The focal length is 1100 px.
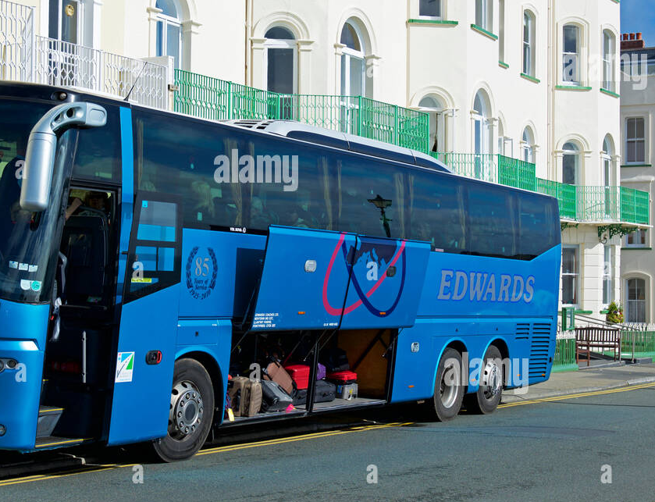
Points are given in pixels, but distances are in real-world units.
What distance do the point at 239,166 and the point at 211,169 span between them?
0.52 meters

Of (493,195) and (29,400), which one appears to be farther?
(493,195)

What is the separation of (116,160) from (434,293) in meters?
6.97

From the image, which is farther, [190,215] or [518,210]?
[518,210]

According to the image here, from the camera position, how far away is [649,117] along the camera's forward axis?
51.7 m

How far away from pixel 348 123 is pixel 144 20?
6.06 metres

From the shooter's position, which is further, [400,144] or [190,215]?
[400,144]

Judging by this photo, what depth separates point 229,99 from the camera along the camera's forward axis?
71.9ft

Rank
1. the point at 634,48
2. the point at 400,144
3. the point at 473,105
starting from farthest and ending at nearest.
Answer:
1. the point at 634,48
2. the point at 473,105
3. the point at 400,144

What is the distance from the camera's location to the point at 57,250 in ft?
31.9

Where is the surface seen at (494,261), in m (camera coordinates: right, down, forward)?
(2.67, 0.17, 17.90)

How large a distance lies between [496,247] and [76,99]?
9.59m

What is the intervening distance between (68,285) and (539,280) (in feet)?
36.6

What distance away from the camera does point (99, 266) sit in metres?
10.3

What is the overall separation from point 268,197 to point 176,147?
1.67 m

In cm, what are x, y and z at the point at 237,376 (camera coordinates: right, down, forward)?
(-102, 143, 1261)

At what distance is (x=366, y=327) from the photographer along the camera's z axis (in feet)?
47.7

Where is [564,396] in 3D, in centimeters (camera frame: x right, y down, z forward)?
(471, 289, 2252)

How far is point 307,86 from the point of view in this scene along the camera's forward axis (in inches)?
946

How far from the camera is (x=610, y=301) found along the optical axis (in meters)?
42.4

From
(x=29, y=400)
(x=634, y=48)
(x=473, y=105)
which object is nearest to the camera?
(x=29, y=400)

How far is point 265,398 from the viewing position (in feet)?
42.8

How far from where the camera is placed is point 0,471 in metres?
10.4
